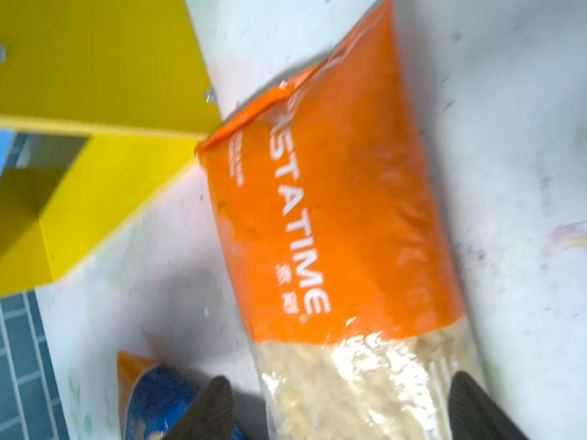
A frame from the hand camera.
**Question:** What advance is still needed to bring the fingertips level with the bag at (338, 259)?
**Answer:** Close to 0.073 m.

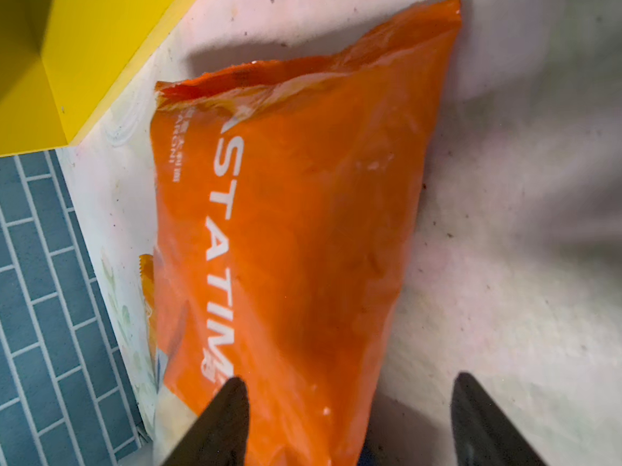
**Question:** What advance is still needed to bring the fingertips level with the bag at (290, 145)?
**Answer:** Close to 0.040 m.

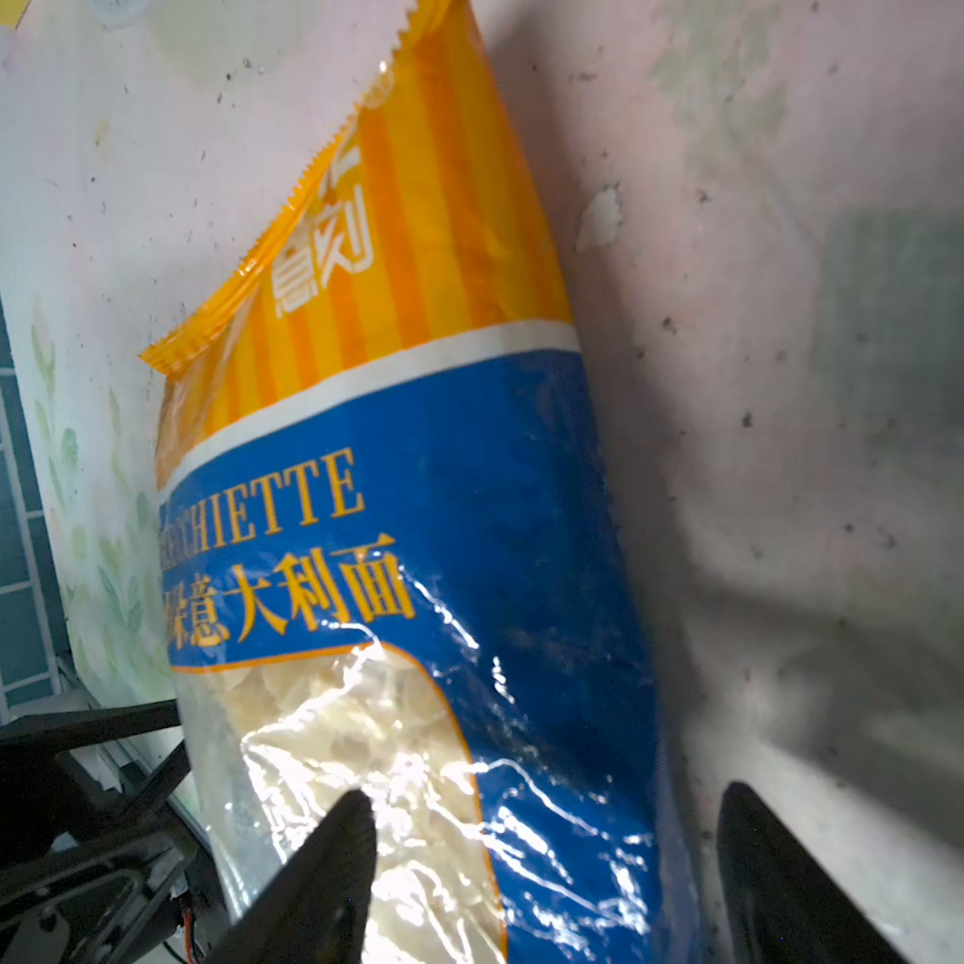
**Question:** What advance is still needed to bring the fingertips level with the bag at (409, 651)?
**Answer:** Close to 0.016 m.

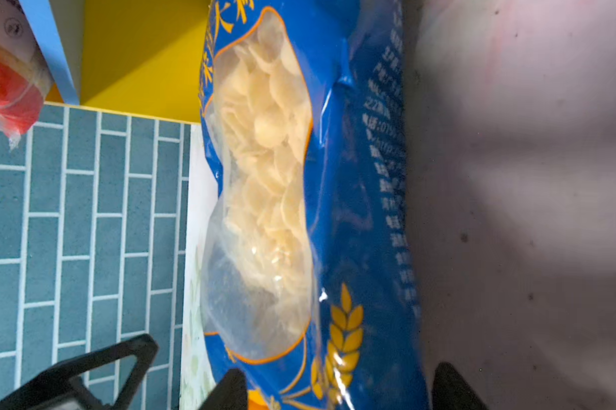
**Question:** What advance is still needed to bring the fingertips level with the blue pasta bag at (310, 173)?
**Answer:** Close to 0.023 m.

